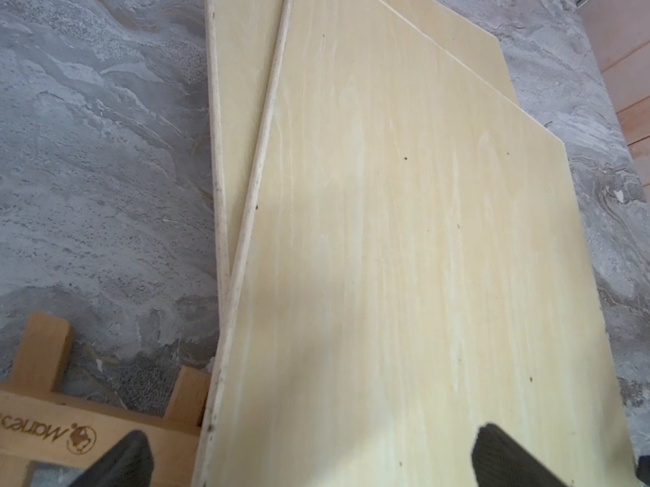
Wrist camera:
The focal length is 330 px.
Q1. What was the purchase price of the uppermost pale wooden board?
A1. Cannot be determined from the photo.

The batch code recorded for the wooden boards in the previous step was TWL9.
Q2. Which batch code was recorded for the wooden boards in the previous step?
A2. The batch code recorded for the wooden boards was TWL9.

Q3. If I'm looking through this camera, how far away is the board near [412, 258]? (Unit: metres) Format: JSON
A3. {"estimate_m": 0.173}

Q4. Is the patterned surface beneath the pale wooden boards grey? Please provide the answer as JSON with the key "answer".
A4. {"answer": "yes"}

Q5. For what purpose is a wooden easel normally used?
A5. It is normally used to support a canvas or drawing board while an artist works.

